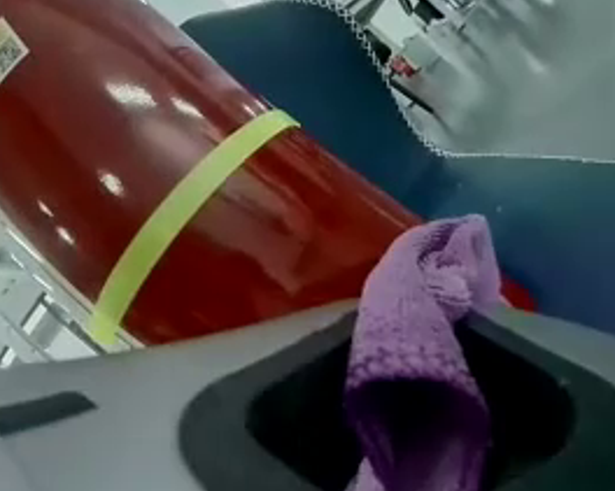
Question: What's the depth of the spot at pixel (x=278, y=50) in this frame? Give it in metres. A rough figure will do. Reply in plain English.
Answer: The picture puts the spot at pixel (x=278, y=50) at a depth of 0.36 m.

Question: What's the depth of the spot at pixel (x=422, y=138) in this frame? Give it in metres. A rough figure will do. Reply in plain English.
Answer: The picture puts the spot at pixel (x=422, y=138) at a depth of 0.39 m.

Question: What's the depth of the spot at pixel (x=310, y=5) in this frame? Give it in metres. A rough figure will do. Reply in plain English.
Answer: The picture puts the spot at pixel (x=310, y=5) at a depth of 0.32 m.

